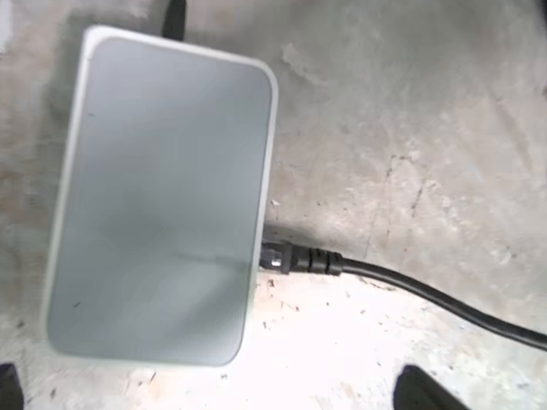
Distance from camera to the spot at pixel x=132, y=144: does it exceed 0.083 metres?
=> Yes.
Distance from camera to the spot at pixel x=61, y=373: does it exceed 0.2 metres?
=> No.
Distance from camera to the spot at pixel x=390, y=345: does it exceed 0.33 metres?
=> No.
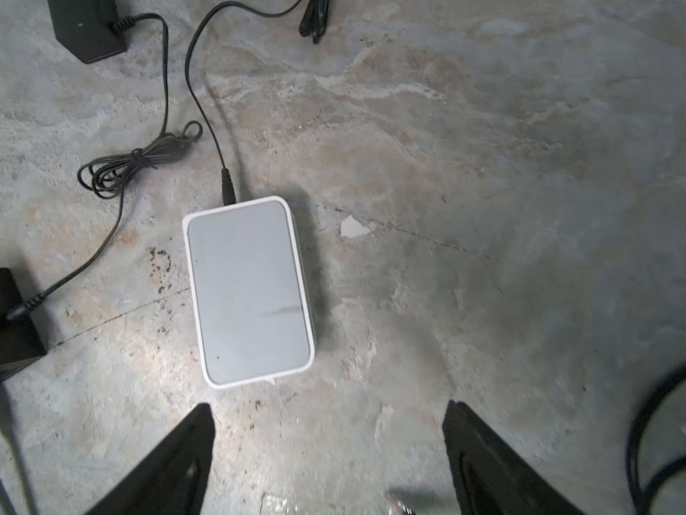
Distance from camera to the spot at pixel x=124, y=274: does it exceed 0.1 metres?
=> Yes.
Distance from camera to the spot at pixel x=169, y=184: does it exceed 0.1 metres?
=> Yes.
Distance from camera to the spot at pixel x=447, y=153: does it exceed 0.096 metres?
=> Yes.
